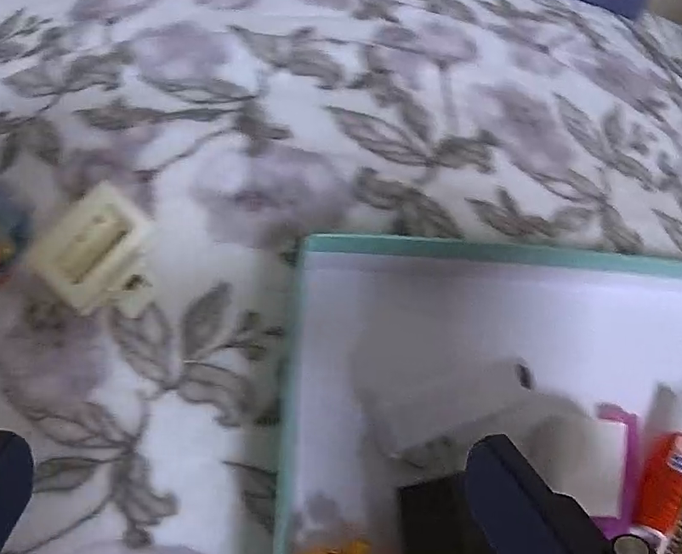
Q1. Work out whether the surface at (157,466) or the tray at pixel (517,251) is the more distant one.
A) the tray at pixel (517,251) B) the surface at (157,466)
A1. A) the tray at pixel (517,251)

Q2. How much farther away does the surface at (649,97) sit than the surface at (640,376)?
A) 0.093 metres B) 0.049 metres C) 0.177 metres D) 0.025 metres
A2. A) 0.093 metres

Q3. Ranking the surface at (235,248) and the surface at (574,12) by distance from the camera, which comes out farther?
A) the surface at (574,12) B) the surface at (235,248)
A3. A) the surface at (574,12)

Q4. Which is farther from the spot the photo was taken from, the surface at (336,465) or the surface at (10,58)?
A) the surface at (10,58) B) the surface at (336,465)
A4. A) the surface at (10,58)

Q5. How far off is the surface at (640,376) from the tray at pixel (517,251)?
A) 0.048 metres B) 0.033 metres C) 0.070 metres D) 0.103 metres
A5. D) 0.103 metres

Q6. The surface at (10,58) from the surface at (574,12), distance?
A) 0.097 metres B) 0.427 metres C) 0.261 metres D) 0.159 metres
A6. B) 0.427 metres

